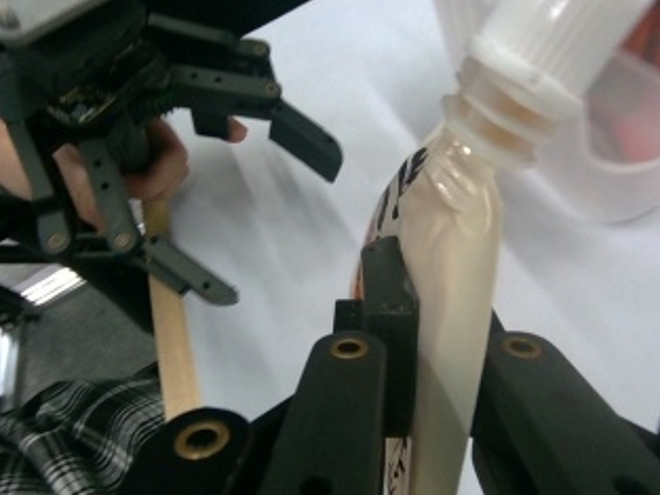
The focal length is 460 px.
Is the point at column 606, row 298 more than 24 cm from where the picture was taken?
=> No.
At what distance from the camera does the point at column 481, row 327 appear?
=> It's about 6.8 cm away.
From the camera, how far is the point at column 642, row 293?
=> Around 17.8 cm.
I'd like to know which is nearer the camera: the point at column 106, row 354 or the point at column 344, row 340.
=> Closer: the point at column 344, row 340
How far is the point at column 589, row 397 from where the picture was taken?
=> About 5.9 cm from the camera.
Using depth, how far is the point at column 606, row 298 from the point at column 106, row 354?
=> That's roughly 124.5 cm.
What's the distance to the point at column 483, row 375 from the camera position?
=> Estimated at 7.0 cm.
